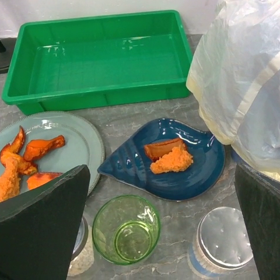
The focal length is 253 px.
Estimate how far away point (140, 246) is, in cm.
37.6
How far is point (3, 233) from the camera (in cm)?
7.0
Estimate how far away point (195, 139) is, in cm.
45.4
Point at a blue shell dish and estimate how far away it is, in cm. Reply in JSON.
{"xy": [133, 168], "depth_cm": 43.5}
